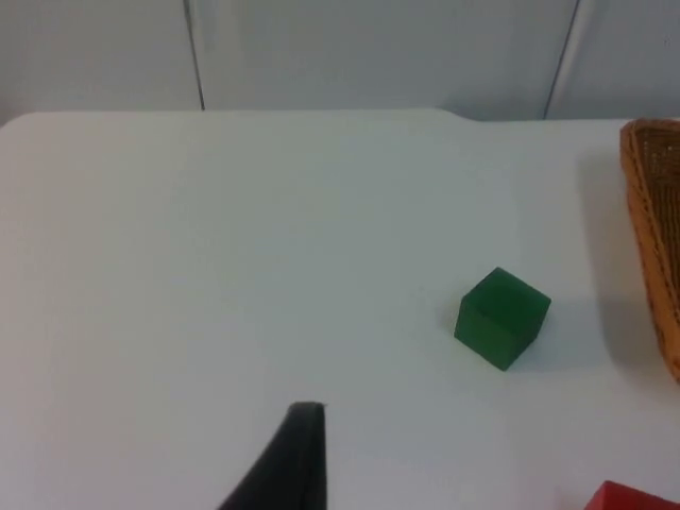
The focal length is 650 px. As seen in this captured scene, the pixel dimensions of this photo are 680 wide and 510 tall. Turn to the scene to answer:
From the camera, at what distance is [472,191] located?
2.173ft

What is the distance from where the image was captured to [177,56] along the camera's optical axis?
0.693 meters

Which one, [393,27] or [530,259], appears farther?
[393,27]

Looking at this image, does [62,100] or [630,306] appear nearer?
[630,306]

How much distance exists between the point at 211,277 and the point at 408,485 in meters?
0.247

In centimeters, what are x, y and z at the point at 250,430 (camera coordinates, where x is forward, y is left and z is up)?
(47.8, 6.9, -12.0)

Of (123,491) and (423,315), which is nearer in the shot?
(123,491)

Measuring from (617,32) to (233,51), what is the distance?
0.412 metres

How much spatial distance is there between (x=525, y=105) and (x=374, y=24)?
21.0 cm

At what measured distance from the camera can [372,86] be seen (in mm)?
734

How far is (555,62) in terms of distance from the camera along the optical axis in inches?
28.62

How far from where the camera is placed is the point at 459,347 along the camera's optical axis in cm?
53.2

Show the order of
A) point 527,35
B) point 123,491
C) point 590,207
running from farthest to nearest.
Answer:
point 527,35
point 590,207
point 123,491

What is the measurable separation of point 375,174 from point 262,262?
166 mm

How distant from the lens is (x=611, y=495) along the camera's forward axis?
401 millimetres

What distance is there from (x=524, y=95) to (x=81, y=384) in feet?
1.840

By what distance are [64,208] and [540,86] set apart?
1.733ft

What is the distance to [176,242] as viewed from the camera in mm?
604

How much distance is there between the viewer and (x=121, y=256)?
0.590 meters

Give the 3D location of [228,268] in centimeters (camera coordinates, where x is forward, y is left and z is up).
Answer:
(58.4, 10.3, -0.1)

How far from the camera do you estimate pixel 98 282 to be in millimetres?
569

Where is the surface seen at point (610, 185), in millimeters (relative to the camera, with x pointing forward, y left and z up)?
(674, -273, 84)

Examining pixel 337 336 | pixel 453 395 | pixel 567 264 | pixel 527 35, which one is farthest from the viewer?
pixel 527 35
